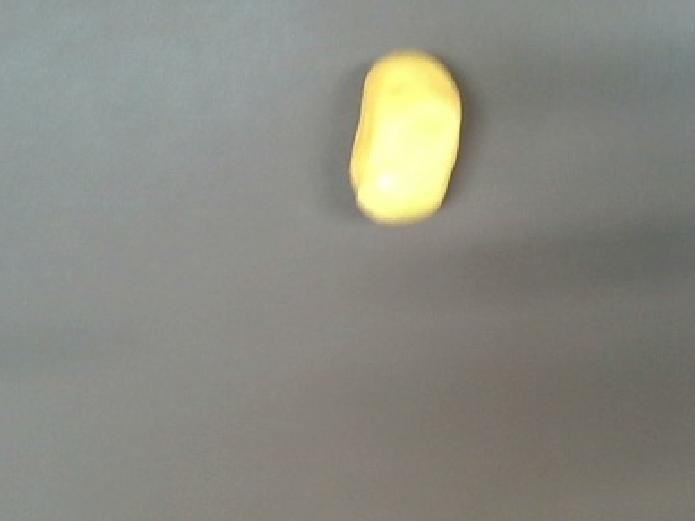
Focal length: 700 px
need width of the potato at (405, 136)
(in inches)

Something like 2.2 in.

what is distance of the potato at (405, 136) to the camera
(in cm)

36.3 cm, roughly.

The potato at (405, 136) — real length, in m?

Approximately 0.091 m.

